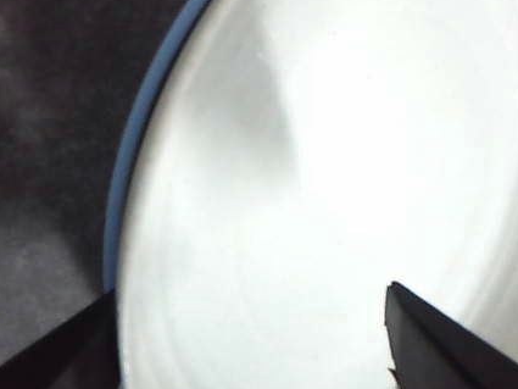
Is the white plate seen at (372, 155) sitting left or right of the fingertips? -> Right.
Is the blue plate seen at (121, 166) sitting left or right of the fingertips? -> Left.
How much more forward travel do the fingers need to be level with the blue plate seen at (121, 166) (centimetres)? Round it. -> Approx. 3 centimetres.
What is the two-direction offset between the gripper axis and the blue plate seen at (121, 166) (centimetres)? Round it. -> Left by 4 centimetres; up by 2 centimetres.
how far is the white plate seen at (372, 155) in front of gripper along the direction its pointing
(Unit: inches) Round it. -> Approx. 2 inches.
